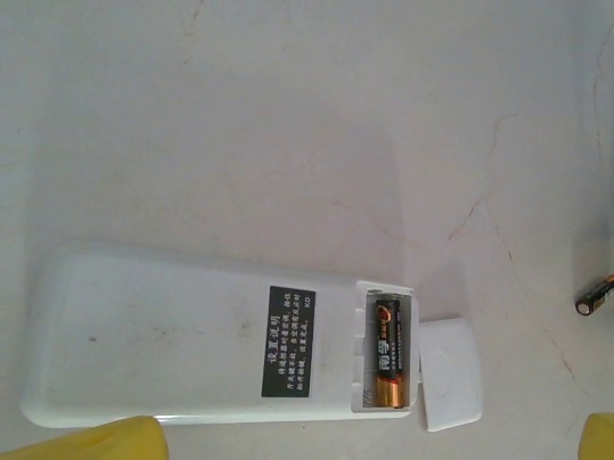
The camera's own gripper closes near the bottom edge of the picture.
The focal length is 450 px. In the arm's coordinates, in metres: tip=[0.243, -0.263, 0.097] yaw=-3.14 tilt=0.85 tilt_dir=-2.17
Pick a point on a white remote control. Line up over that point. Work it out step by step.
White remote control: at (195, 336)
Where the gripper would land: (267, 415)
Offset right in the image ≈ -0.024 m
Offset up in the image ≈ 0.025 m
Image right, in the arm's axes = (cos(yaw), sin(yaw)) = (cos(-3.14), sin(-3.14)) = (-1.000, -0.002)
Image up, in the arm's axes = (-sin(yaw), cos(yaw)) = (0.002, -1.000)
Move = offset right * image right + offset up * image up = -0.024 * (-1.000, -0.002) + 0.025 * (0.002, -1.000) = (0.024, -0.025) m
Goal = tip + move = (0.243, -0.263) + (0.024, -0.025) = (0.267, -0.288) m
Length of the move = sqrt(0.024^2 + (-0.025)^2) = 0.035 m
Lined up before the move (within 0.02 m)? 0.035 >= 0.02, so no
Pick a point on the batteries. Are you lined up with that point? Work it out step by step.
Batteries: at (391, 345)
Where the gripper would land: (267, 415)
Offset right in the image ≈ 0.052 m
Offset up in the image ≈ 0.024 m
Image right, in the arm's axes = (cos(yaw), sin(yaw)) = (cos(-3.14), sin(-3.14)) = (-1.000, -0.002)
Image up, in the arm's axes = (-sin(yaw), cos(yaw)) = (0.002, -1.000)
Move = offset right * image right + offset up * image up = 0.052 * (-1.000, -0.002) + 0.024 * (0.002, -1.000) = (-0.052, -0.024) m
Goal = tip + move = (0.243, -0.263) + (-0.052, -0.024) = (0.191, -0.287) m
Length of the move = sqrt((-0.052)^2 + (-0.024)^2) = 0.057 m
Lined up (within 0.02 m)? 0.057 >= 0.02, so no
